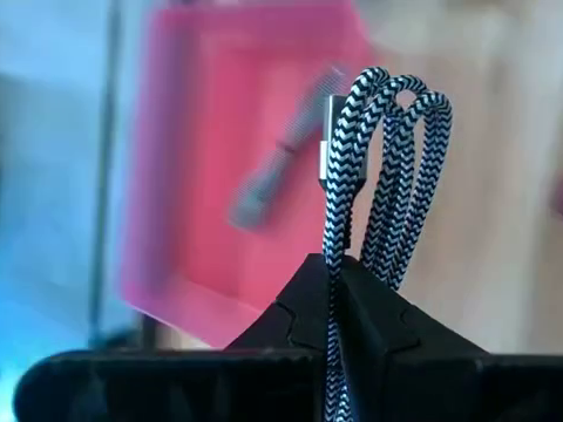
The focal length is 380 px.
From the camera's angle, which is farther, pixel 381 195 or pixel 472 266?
pixel 472 266

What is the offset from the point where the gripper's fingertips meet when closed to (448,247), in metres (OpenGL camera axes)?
(0.103, -0.006, -0.154)

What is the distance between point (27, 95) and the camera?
51.1 cm

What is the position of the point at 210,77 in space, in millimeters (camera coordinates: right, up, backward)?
(-66, 124, -358)

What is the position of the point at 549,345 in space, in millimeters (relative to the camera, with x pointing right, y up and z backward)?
(172, -86, -234)

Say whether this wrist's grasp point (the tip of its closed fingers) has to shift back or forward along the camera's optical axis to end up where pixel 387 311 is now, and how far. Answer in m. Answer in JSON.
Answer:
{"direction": "back", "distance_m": 0.038}

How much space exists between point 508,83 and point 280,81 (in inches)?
6.72

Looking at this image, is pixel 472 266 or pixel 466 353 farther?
pixel 472 266

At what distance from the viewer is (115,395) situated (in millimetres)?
35

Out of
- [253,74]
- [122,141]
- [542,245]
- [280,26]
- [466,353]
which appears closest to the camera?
[466,353]

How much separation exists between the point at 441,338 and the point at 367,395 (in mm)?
19

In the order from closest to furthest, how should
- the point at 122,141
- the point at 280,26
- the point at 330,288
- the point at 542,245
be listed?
1. the point at 330,288
2. the point at 542,245
3. the point at 280,26
4. the point at 122,141

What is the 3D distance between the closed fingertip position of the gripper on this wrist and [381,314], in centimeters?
4.0

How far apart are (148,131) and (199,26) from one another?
0.333 feet

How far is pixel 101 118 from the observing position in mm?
440

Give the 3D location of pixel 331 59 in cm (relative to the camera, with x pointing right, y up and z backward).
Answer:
(3.9, 11.9, -29.7)

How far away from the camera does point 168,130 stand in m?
0.355

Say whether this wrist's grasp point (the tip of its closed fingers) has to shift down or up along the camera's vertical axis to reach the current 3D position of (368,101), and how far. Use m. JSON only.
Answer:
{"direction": "up", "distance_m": 0.046}

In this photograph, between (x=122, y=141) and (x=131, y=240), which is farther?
(x=122, y=141)

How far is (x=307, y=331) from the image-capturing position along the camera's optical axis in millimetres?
64

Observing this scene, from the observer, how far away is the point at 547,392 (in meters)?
0.034

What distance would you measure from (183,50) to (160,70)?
0.098ft

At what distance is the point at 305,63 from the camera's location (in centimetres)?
30.8

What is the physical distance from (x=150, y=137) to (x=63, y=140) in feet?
0.670

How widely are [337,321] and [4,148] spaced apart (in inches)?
24.53

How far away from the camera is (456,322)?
0.263m

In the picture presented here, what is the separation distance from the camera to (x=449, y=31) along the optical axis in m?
0.254
